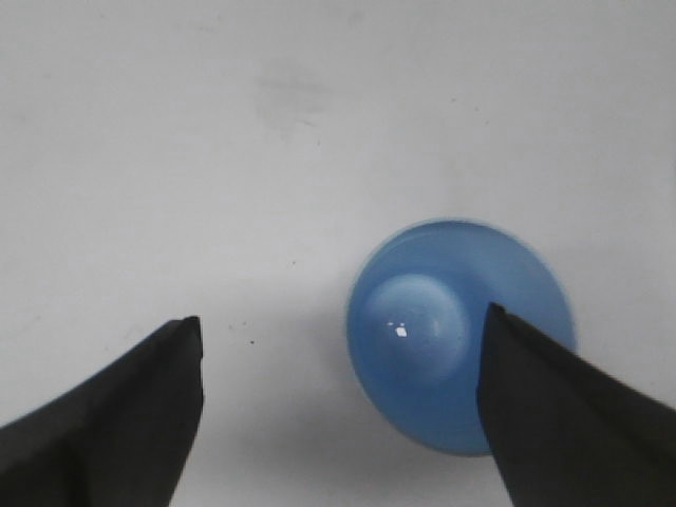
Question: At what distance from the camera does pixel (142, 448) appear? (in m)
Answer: It's about 0.086 meters away.

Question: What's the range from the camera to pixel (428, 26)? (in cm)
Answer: That's 28.1 centimeters.

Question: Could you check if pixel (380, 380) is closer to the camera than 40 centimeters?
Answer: yes

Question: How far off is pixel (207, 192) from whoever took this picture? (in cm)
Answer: Somewhere near 25.6 centimeters.

